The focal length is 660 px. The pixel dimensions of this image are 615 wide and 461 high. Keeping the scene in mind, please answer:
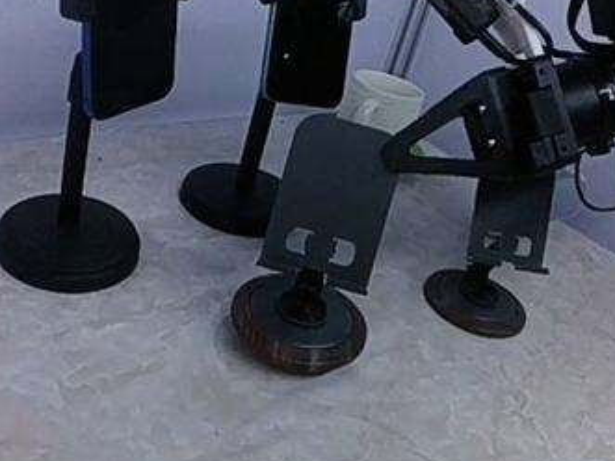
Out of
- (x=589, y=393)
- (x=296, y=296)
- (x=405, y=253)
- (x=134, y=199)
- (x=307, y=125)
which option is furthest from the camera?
(x=405, y=253)

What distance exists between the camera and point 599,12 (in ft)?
1.192

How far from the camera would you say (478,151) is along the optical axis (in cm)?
39.3

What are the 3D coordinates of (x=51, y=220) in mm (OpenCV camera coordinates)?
(-195, -7, 474)

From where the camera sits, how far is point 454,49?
37.19 inches

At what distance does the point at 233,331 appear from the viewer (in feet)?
1.469

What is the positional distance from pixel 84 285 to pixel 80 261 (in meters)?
0.019

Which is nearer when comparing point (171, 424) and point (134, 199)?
point (171, 424)

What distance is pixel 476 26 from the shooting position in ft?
1.222

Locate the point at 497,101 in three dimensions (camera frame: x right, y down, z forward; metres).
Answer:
(0.112, -0.078, 0.376)

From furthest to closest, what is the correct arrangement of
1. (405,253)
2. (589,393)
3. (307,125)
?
(405,253)
(589,393)
(307,125)

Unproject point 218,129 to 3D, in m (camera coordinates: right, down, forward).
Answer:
(-0.104, -0.116, 0.752)

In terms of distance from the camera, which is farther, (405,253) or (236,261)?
(405,253)

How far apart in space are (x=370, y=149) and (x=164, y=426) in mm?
204

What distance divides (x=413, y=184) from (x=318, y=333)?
37.4cm

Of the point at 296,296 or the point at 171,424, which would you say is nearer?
the point at 171,424

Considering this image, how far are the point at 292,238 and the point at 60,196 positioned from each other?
21.6 centimetres

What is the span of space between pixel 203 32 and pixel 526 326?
0.481 m

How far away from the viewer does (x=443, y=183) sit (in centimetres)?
79.5

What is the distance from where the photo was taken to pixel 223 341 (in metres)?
0.438

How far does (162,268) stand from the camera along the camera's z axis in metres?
0.489

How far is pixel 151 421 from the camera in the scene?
0.359m

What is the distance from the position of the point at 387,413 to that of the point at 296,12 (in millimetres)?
292
